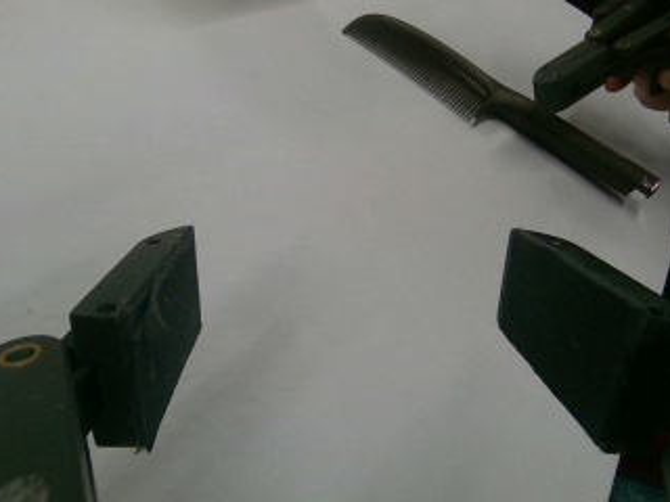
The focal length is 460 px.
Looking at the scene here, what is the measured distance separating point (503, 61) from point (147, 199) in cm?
30.9

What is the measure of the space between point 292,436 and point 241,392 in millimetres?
21

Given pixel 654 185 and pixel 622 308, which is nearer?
pixel 622 308

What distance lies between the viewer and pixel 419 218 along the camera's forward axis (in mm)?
226

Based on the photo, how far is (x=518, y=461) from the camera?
0.565ft

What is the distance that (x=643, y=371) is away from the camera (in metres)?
0.076

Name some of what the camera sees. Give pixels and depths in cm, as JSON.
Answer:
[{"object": "comb", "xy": [447, 72], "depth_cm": 31.0}]

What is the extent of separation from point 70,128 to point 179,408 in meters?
0.122

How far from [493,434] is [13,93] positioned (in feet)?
0.764

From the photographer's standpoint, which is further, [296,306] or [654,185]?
[654,185]

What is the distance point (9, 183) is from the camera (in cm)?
15.4

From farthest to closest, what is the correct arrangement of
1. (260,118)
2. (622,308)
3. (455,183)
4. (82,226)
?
(455,183), (260,118), (82,226), (622,308)

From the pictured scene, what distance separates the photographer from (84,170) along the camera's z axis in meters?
0.169

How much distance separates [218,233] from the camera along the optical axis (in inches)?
6.95

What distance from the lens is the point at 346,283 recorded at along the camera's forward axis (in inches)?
7.34

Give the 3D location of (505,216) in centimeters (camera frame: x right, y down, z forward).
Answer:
(9.2, -1.9, 25.3)

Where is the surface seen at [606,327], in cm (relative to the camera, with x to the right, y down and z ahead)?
(4.6, 1.3, 8.0)

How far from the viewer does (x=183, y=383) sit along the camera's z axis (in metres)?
0.140
